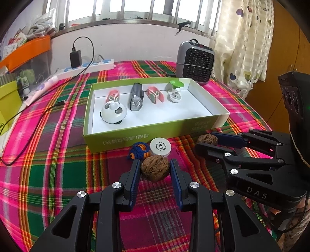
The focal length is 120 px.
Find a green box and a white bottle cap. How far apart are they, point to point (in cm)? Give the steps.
Green box: at (155, 135), depth ≈ 15.9 cm
White bottle cap: at (160, 147), depth ≈ 14.4 cm
Offset in the image plane ≈ 1.4 cm
Depth offset = 15.9 − 14.4 = 1.5 cm
Distance = √(offset in the image plane² + depth offset²) = √(1.4² + 1.5²) = 2.1 cm
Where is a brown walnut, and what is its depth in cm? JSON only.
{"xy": [154, 168], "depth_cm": 10.7}
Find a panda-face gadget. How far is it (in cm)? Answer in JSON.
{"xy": [113, 115], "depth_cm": 17.7}
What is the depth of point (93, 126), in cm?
17.4
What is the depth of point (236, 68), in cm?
55.4
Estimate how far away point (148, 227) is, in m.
0.094
